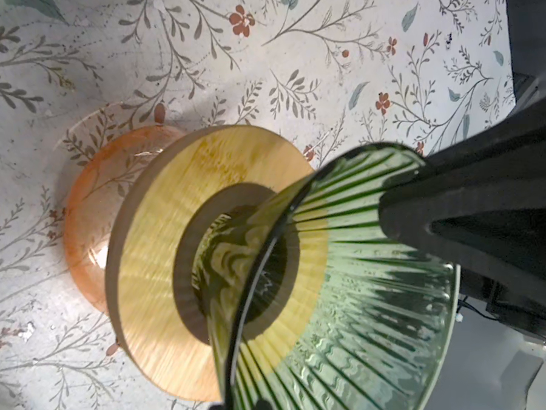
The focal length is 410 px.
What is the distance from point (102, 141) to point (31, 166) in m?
0.04

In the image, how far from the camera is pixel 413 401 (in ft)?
0.48

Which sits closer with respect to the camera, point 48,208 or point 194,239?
point 194,239

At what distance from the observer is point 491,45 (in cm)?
48.8

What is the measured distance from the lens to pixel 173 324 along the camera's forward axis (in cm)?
14.2

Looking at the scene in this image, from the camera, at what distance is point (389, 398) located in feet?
0.49

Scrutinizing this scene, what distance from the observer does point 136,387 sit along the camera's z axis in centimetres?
24.9

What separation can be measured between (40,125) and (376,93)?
0.27m

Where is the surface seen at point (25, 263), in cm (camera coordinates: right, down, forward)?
(-12.4, 2.7, 19.5)

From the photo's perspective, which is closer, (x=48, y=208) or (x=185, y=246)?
(x=185, y=246)

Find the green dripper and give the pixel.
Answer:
(336, 332)

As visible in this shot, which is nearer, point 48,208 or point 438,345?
point 438,345

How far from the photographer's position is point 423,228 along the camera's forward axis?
0.429ft

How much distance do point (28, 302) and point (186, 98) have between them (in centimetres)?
13.4

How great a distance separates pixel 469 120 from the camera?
483mm

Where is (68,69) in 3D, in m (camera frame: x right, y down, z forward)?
(-0.102, -0.063, 0.194)

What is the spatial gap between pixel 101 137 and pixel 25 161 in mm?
38

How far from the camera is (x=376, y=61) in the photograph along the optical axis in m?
0.35
